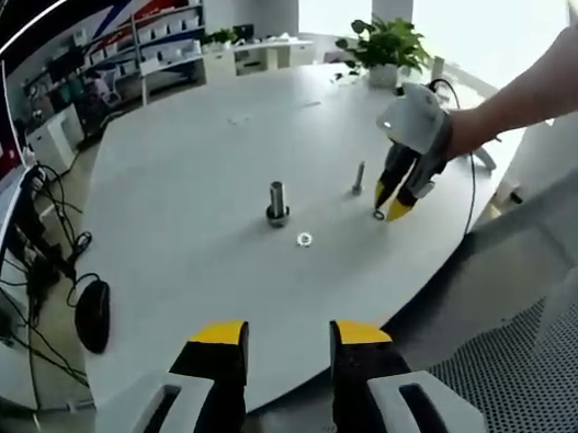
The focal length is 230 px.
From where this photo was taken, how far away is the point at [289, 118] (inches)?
About 24 in

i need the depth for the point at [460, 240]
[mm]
About 314 mm

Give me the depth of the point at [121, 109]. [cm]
About 318 cm

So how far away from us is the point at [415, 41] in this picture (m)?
About 0.68 m

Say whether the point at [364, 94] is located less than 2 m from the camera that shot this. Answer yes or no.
Yes

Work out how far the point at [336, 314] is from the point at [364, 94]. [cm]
About 83 cm

